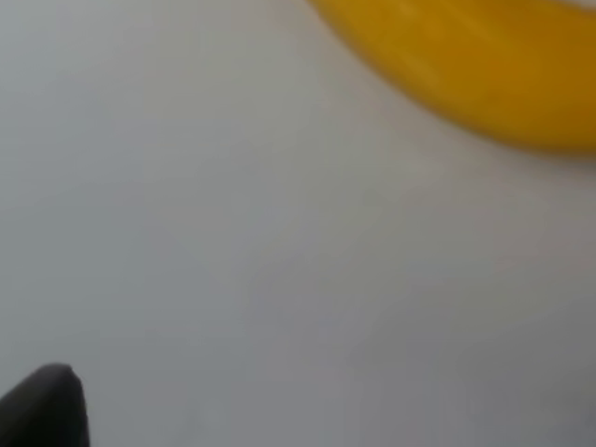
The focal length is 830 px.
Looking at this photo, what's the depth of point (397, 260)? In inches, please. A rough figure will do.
9 inches
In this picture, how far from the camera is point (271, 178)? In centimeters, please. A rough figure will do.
24 centimeters
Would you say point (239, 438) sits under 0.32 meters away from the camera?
Yes
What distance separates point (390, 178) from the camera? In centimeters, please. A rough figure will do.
23 centimeters
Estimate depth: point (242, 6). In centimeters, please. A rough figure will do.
23 centimeters
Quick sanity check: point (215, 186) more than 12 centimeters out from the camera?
Yes
